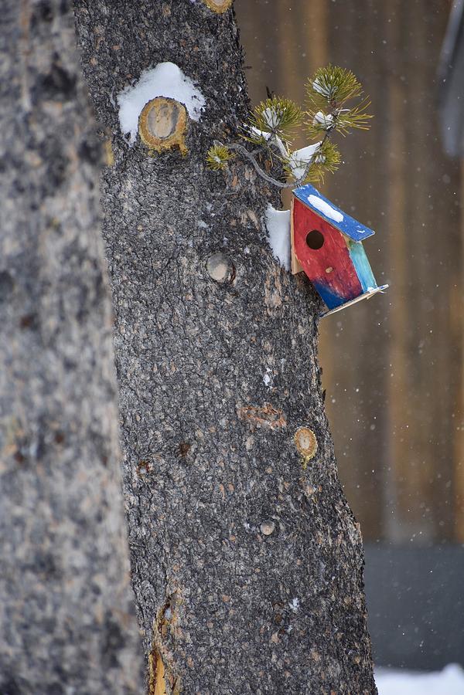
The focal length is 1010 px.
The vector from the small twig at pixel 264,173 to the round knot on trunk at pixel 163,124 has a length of 0.18 m.
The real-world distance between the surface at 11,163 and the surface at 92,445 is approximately 0.33 m.
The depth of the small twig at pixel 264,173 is 1.61 m.
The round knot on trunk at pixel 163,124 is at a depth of 1.54 m.
